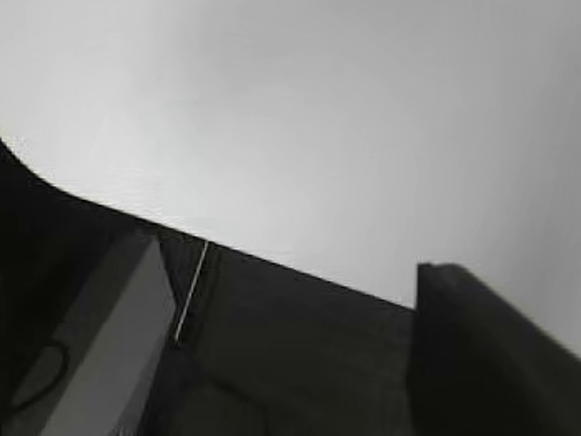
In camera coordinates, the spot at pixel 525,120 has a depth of 263 mm.
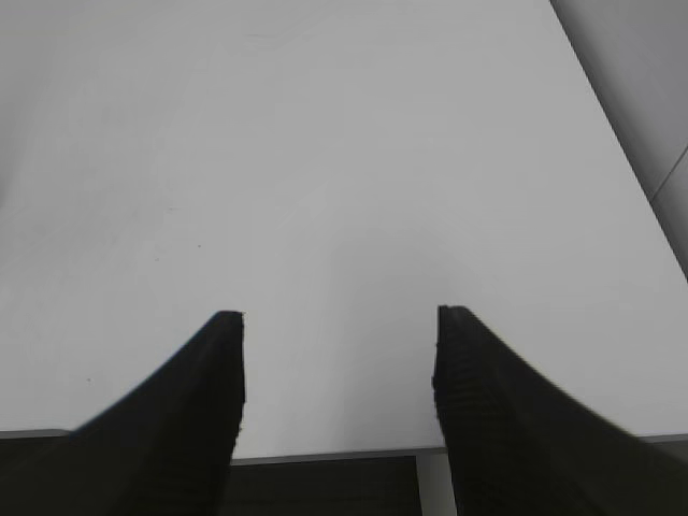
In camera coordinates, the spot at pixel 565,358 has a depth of 355 mm.
